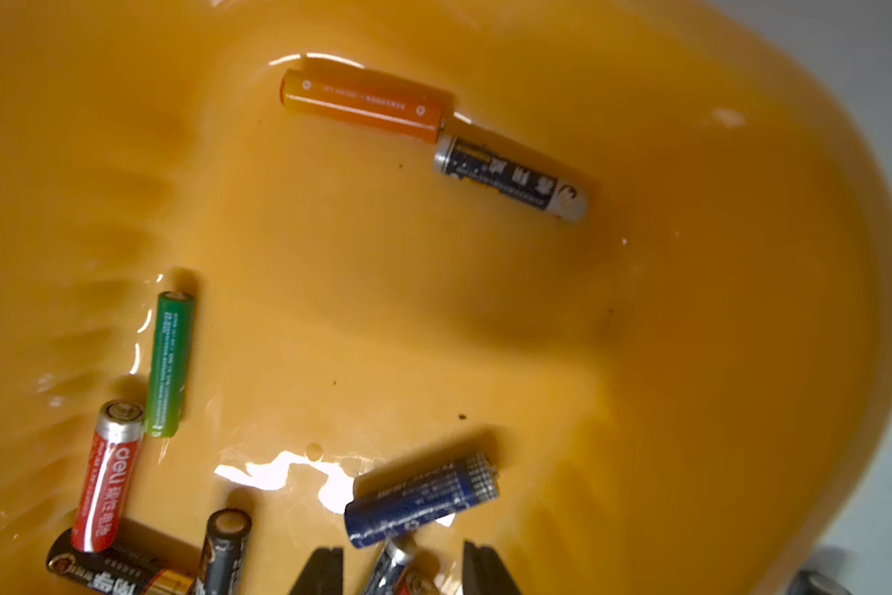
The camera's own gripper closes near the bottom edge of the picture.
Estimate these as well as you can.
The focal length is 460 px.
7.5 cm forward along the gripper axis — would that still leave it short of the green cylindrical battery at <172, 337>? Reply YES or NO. NO
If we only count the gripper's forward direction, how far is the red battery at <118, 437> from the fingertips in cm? 4.7
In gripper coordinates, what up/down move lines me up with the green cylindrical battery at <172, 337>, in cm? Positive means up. 2.0
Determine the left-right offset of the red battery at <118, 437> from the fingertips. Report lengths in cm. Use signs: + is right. -8.7
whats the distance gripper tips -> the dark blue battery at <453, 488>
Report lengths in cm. 4.3
